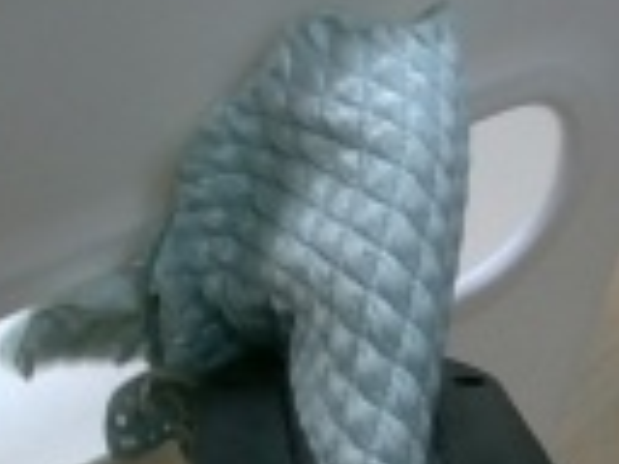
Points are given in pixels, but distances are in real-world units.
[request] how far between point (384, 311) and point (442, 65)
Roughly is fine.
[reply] 2 cm
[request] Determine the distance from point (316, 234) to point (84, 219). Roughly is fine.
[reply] 2 cm
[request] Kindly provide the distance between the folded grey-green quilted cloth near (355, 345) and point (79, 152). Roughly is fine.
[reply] 3 cm
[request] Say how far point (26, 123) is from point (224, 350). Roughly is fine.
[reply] 3 cm
